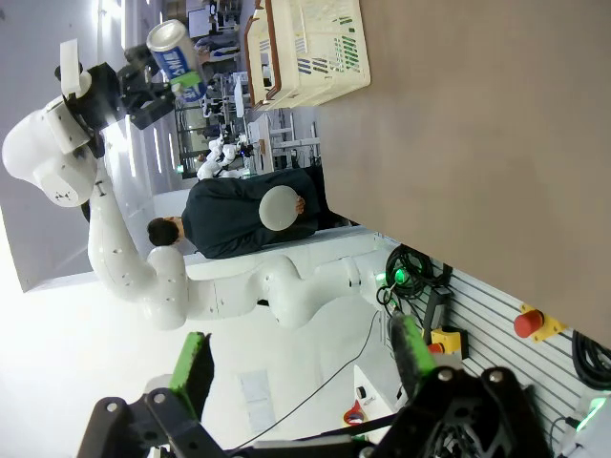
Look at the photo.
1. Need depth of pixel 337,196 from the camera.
101.6 cm.
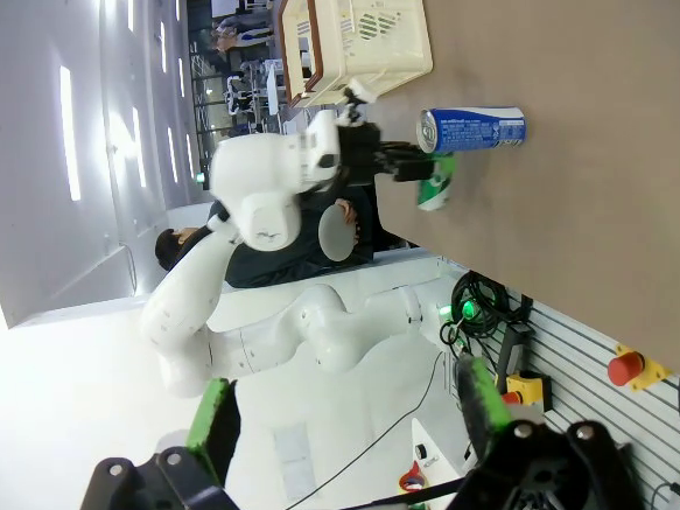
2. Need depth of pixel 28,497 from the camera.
182.0 cm.
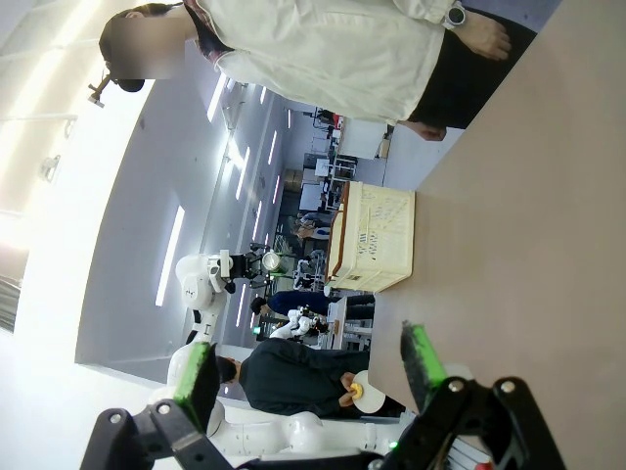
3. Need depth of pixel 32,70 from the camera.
196.9 cm.
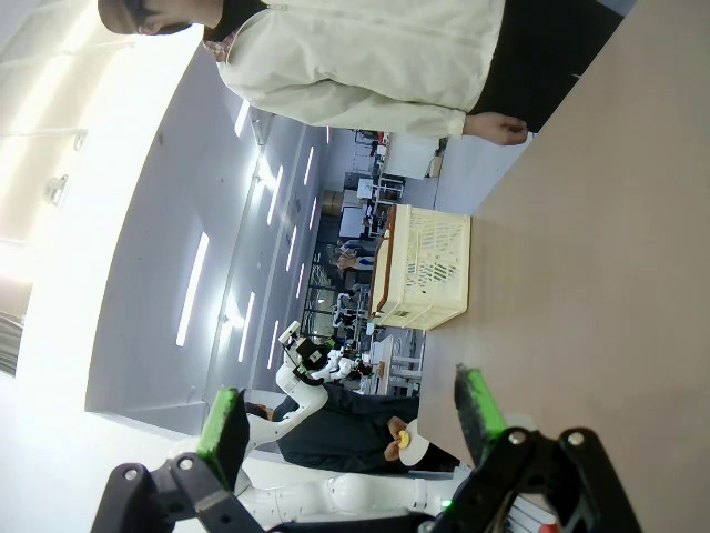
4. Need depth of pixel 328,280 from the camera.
518.6 cm.
